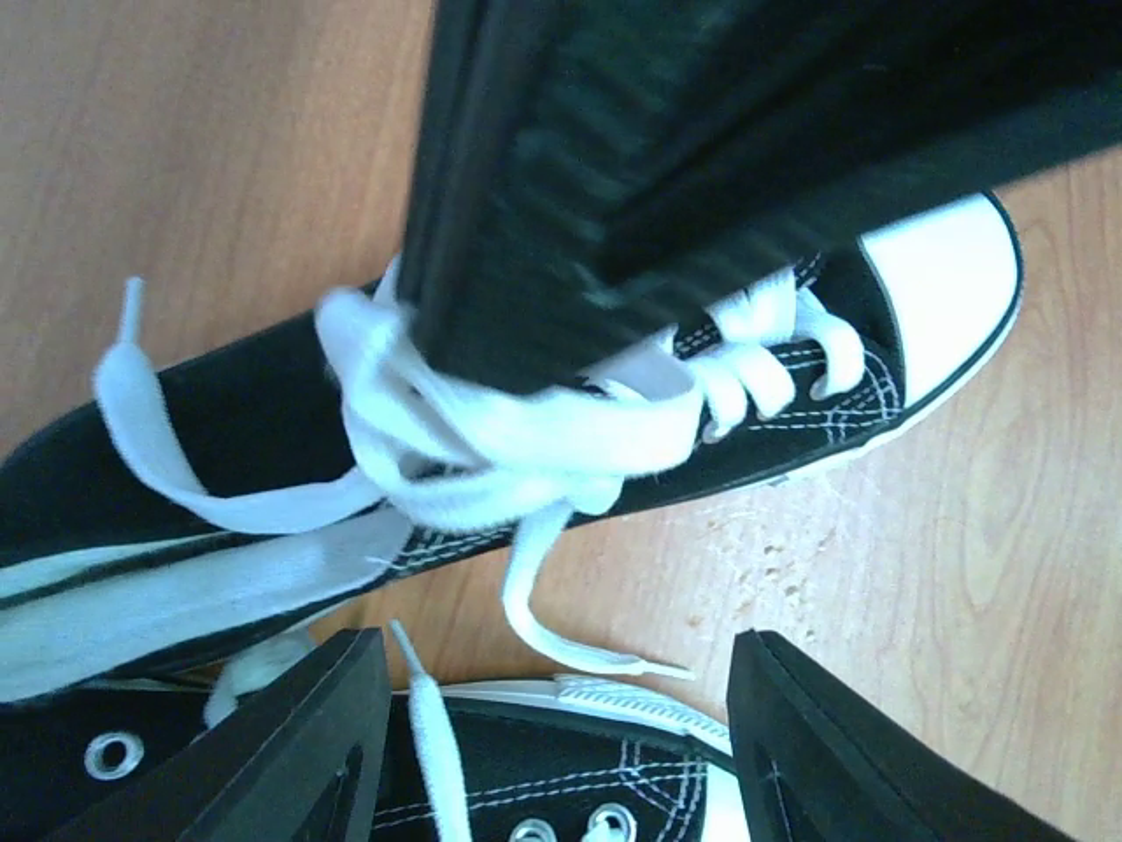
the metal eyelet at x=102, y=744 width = 1 centimeter
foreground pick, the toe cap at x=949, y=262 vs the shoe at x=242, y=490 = the shoe
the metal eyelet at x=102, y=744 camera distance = 13 centimeters
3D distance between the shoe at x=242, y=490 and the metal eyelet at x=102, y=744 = 5 centimeters
